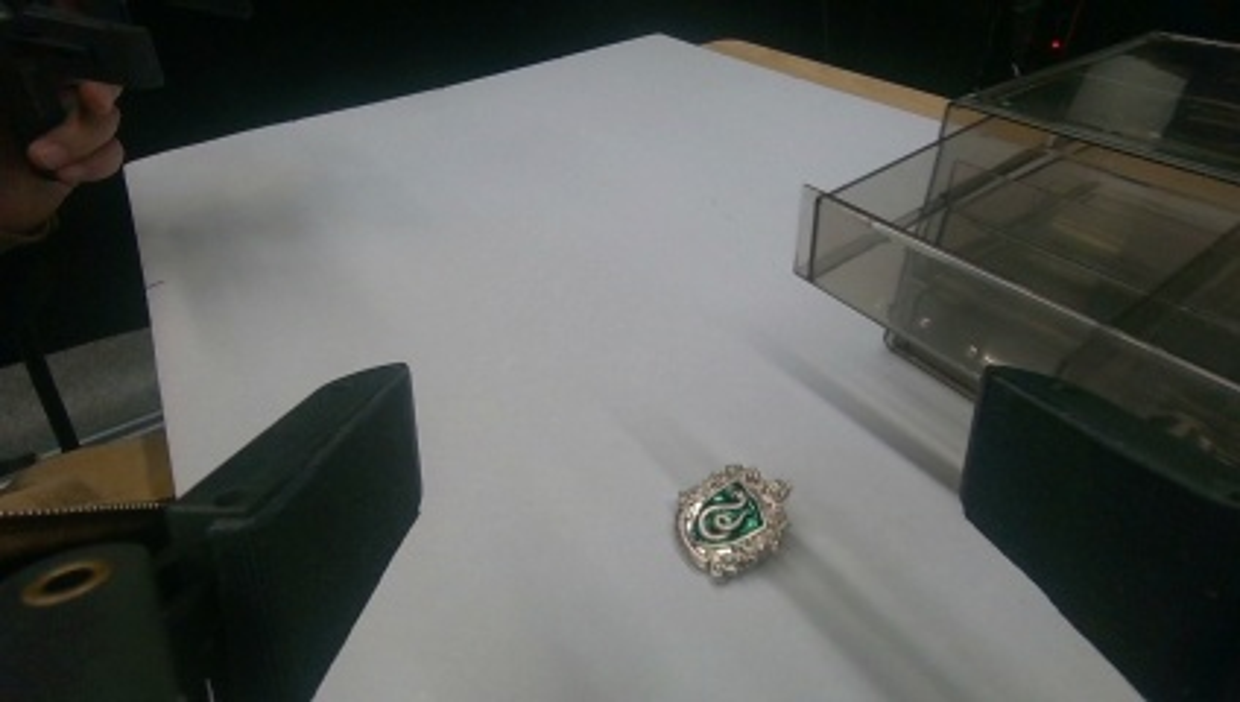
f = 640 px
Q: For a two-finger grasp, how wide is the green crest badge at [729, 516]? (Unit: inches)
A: Something like 1.5 in.
